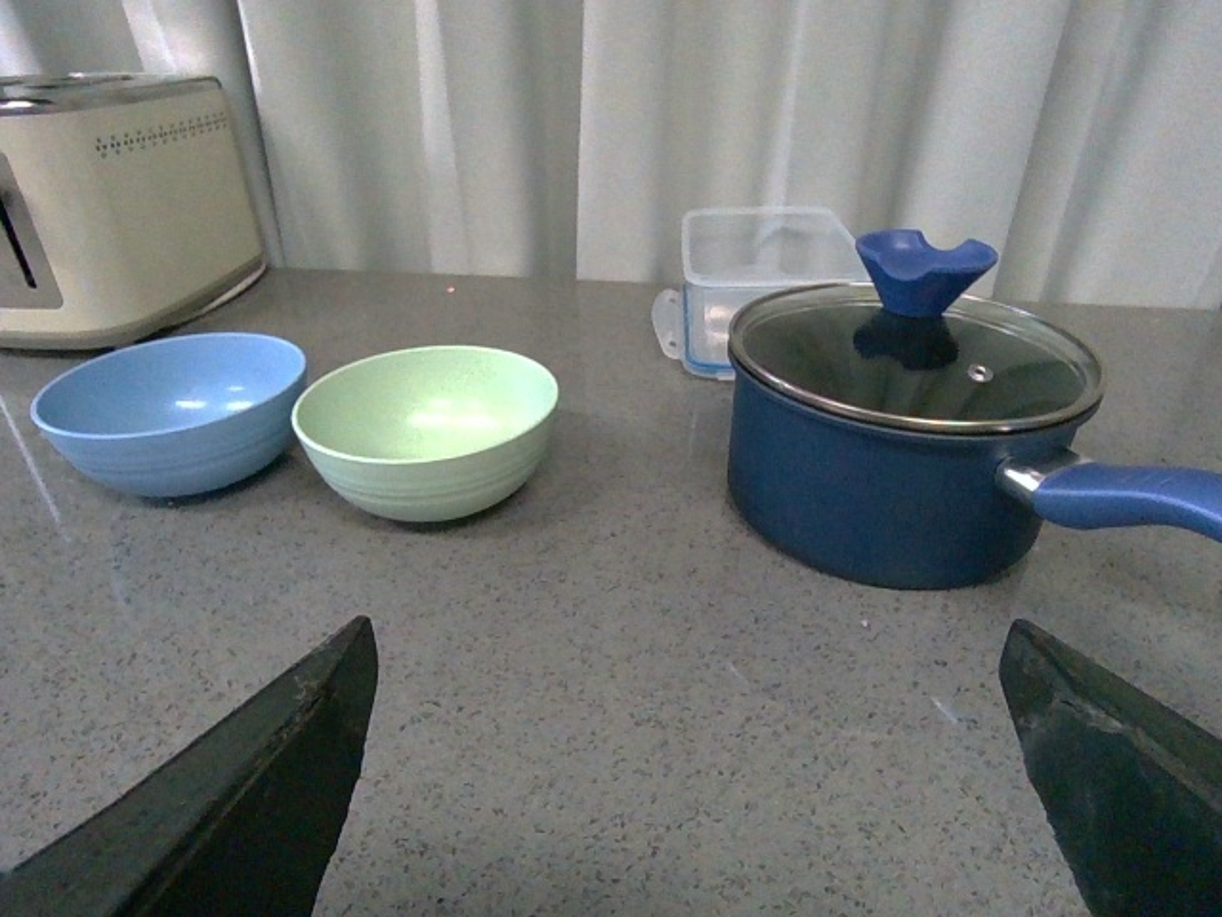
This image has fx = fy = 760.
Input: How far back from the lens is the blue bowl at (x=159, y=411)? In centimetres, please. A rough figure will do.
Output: 45
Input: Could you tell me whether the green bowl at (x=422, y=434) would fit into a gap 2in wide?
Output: no
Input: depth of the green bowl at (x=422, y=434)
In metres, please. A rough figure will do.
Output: 0.44
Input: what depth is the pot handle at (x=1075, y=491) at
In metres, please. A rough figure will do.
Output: 0.28
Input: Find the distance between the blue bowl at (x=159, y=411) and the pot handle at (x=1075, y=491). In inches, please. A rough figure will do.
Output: 19
